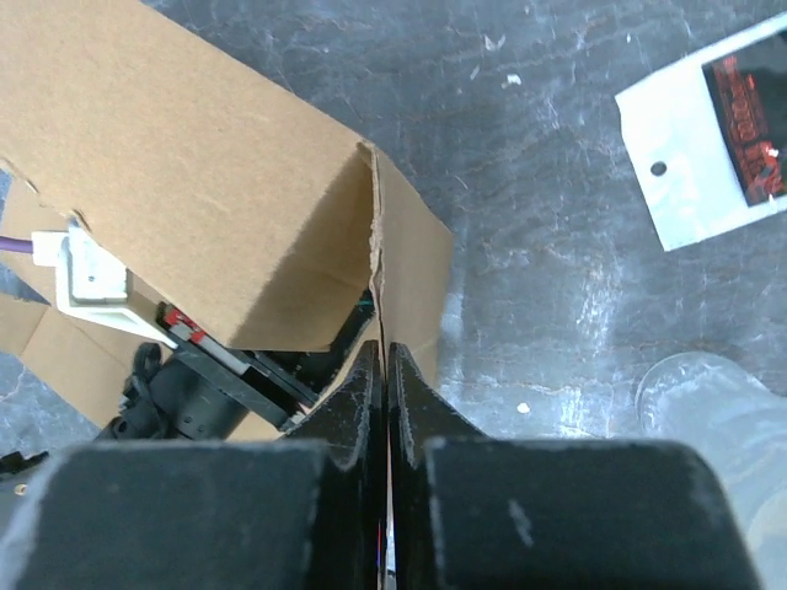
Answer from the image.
In the direction the gripper is pointing, how far off is the dark printed card? Reply in plain English. -> Close to 6.3 inches.
What's the sideways correction so the jaws line up with the dark printed card? Reply in plain English. -> Close to 7.4 inches right.
Along the tool's pointing axis, how far past the tip is the paper box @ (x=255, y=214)? Reply in plain English. -> 0.4 inches ahead.
does the gripper need to shift right to line up with the paper box
True or false? -> False
